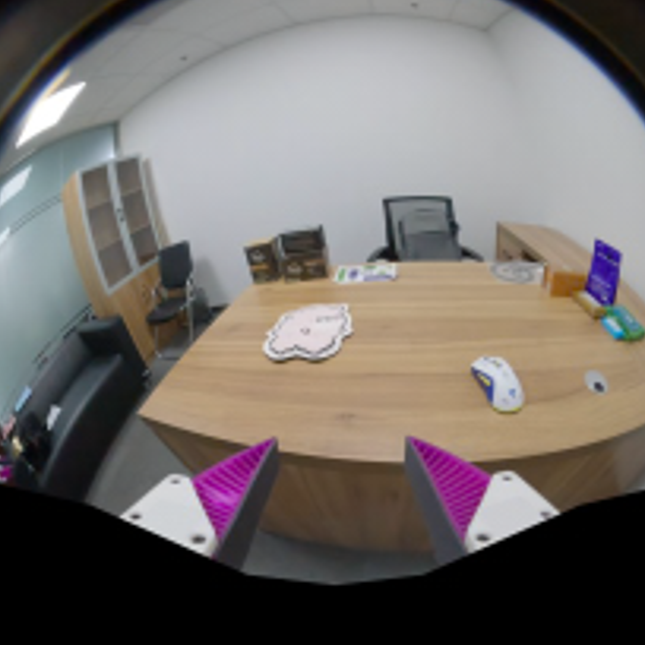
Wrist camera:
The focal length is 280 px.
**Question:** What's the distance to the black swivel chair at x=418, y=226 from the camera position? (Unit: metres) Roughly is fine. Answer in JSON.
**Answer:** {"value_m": 1.4}

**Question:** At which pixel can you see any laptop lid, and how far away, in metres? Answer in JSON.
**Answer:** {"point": null, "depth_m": null}

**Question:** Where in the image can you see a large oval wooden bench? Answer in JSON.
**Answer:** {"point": [362, 362]}

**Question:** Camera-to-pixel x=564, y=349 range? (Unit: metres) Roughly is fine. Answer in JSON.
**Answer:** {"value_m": 0.4}

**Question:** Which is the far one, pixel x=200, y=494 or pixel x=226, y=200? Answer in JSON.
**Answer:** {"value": "pixel x=226, y=200"}

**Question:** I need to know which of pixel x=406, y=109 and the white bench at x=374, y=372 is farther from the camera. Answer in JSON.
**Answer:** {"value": null}

